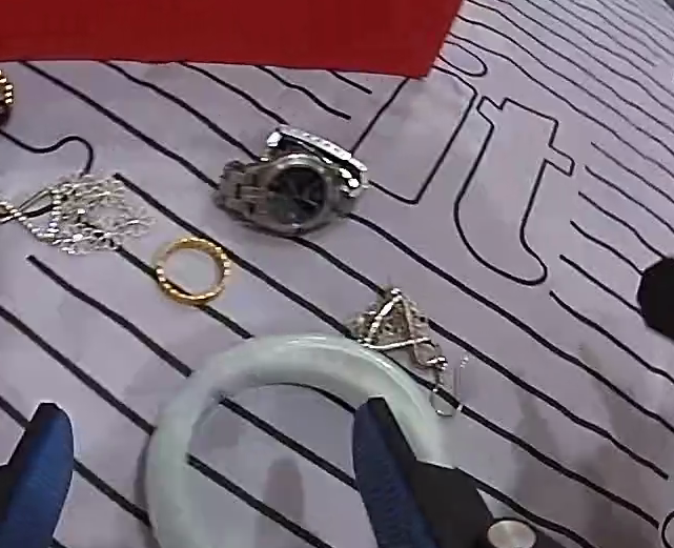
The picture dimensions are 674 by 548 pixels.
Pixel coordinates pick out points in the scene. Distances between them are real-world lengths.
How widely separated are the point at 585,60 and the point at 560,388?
0.637 ft

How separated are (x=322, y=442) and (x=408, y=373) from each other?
1.32 inches

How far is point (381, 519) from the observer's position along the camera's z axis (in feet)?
0.35

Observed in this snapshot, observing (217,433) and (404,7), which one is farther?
(404,7)

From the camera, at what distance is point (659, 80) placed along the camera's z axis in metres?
0.33

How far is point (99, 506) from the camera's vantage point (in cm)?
13.6

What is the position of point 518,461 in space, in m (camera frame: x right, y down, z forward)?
(0.054, 0.054, 0.178)

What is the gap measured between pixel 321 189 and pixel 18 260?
8.9 centimetres

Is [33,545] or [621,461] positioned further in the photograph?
[621,461]

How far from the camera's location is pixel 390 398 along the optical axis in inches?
6.45

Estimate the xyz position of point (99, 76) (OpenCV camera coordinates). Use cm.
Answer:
(-7.9, -6.8, 20.2)

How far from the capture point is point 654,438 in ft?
0.65

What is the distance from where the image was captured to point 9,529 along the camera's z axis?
0.08 m

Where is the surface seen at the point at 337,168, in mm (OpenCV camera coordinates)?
(0, -31, 189)

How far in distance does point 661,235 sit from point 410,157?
120mm

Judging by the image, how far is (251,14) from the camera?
20.5 cm

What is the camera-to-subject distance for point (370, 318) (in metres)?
0.19

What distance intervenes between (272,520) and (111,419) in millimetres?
46

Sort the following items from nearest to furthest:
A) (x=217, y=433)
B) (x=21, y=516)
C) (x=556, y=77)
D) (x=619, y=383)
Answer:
(x=21, y=516)
(x=217, y=433)
(x=619, y=383)
(x=556, y=77)

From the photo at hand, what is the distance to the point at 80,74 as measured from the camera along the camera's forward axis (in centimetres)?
20.0

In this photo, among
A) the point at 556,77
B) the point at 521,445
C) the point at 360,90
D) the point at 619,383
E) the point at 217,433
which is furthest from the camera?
the point at 556,77

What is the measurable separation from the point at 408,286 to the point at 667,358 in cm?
10.8

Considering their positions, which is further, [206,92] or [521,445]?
[206,92]
